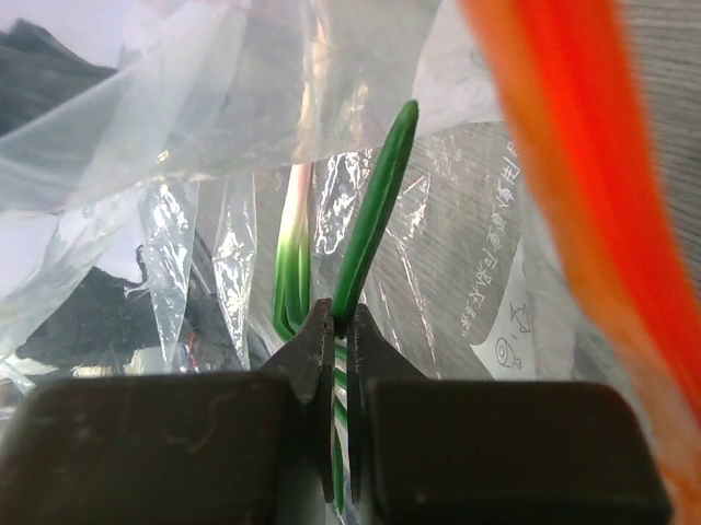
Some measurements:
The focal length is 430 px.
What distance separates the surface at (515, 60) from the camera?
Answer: ~151 millimetres
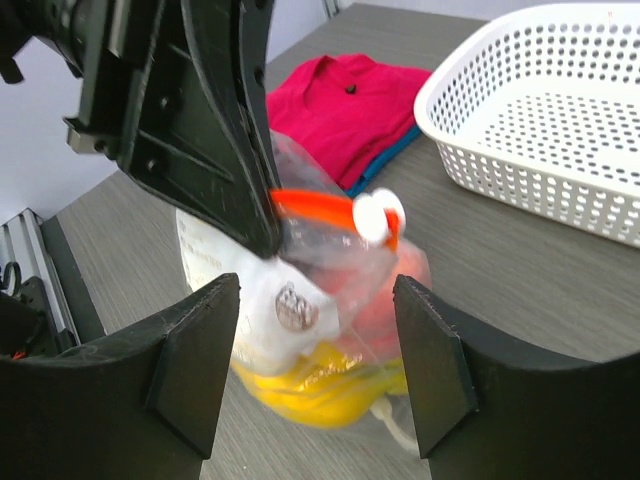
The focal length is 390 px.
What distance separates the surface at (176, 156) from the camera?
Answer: ~178 millimetres
